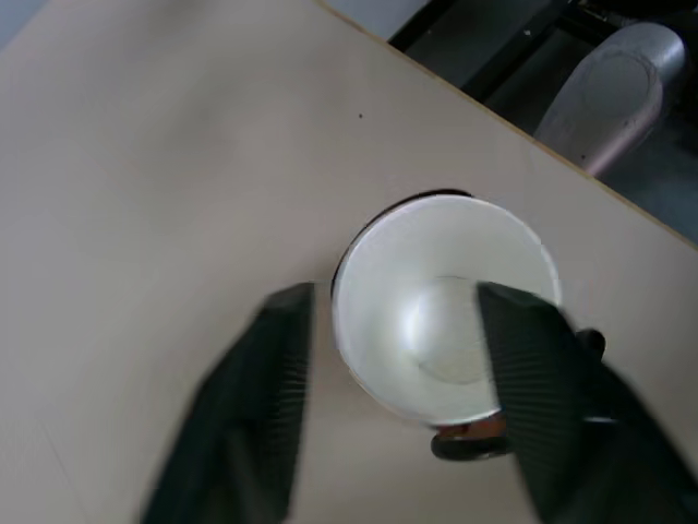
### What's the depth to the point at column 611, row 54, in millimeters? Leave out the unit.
458

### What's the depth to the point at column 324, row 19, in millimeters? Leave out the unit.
335

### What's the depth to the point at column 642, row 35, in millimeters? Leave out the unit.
455

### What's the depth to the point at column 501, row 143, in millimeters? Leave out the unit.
275

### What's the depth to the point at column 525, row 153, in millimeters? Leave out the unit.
270

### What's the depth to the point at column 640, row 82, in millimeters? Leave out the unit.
454

